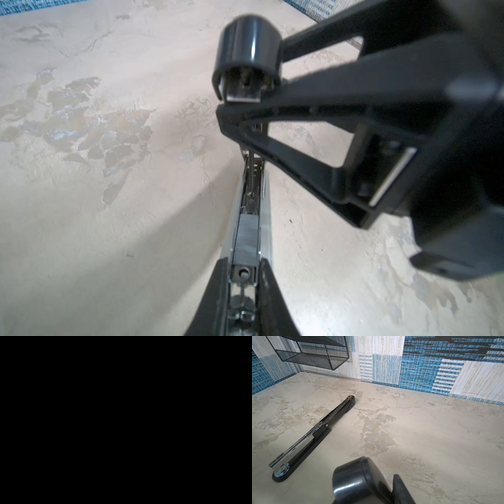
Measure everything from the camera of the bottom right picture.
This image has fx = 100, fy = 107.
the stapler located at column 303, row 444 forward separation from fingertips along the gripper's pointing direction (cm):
14
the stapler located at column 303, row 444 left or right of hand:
left
